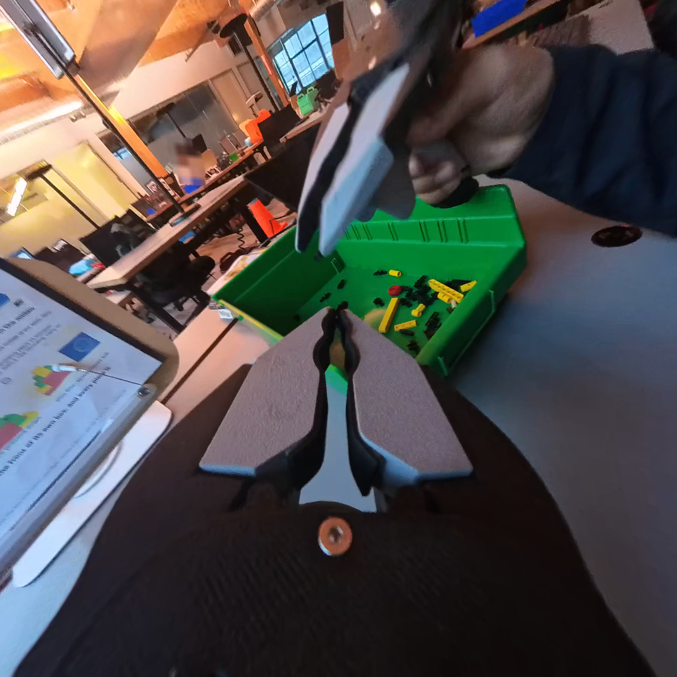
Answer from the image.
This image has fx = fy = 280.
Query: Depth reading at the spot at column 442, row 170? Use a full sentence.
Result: Seen from the camera, the spot at column 442, row 170 lies at a depth of 21.2 cm.
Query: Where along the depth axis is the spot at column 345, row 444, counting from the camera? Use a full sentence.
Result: The spot at column 345, row 444 is at a depth of 25.6 cm.
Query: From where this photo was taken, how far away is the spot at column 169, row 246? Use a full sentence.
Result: Looking through the camera, the spot at column 169, row 246 is about 153.8 cm away.
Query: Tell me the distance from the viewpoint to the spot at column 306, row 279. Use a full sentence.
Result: In this image, the depth of the spot at column 306, row 279 is roughly 45.1 cm.
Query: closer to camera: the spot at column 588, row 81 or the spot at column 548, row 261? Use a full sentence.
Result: Between the spot at column 588, row 81 and the spot at column 548, row 261, the one more in the foreground is the spot at column 588, row 81.
